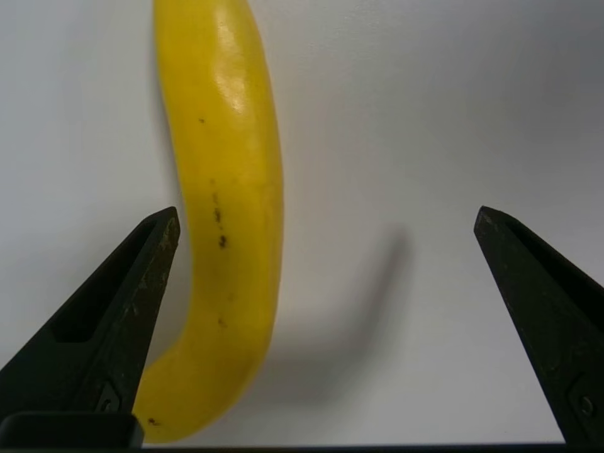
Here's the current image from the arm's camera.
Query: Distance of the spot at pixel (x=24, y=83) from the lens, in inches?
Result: About 6.0 in.
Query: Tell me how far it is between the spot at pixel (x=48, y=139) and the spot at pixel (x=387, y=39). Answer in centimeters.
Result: About 13.8 cm.
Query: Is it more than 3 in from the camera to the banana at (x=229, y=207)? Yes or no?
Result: Yes.
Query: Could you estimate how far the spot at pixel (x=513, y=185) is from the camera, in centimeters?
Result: About 16.8 cm.
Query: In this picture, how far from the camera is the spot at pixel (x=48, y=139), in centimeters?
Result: About 16.0 cm.
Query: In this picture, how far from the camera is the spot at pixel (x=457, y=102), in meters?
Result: About 0.158 m.
